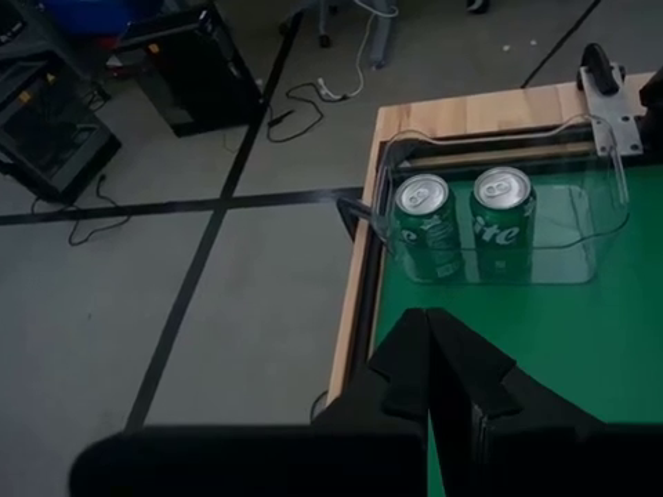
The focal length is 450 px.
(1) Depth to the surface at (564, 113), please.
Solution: 61.2 centimeters
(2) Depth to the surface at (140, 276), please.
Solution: 201.8 centimeters
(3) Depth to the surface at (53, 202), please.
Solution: 254.4 centimeters
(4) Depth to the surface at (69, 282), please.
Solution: 214.8 centimeters
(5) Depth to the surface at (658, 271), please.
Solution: 44.9 centimeters
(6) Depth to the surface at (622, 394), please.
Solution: 39.7 centimeters
